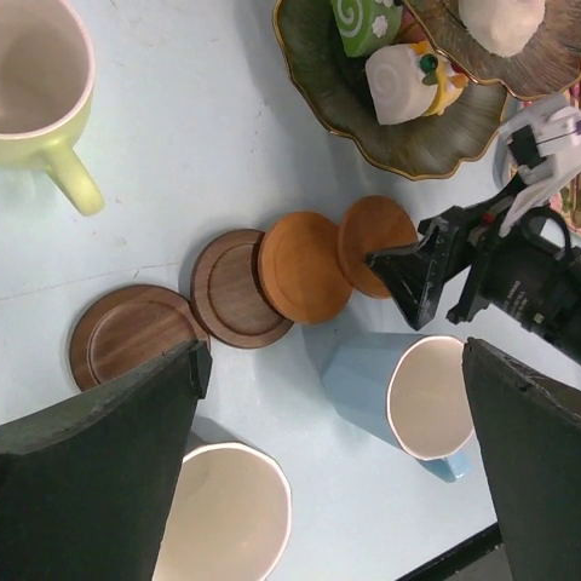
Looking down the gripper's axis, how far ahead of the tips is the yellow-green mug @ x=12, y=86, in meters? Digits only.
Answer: 0.200
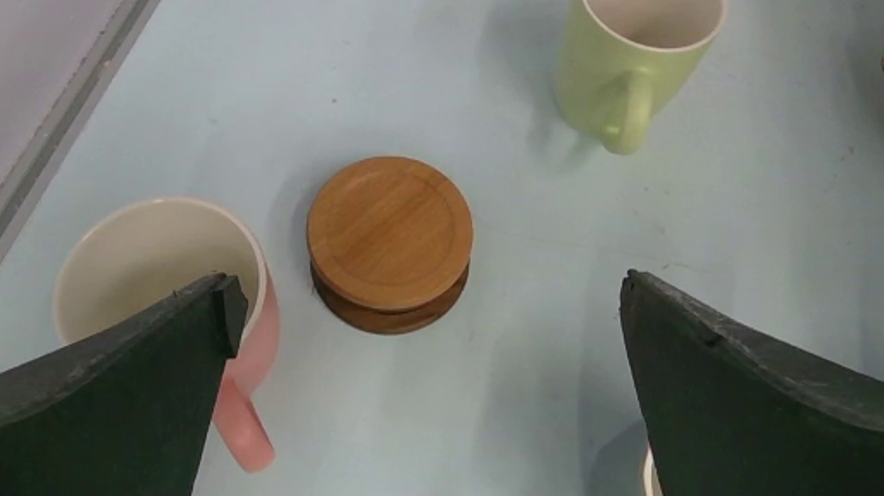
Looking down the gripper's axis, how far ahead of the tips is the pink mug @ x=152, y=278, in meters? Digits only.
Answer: 0.094
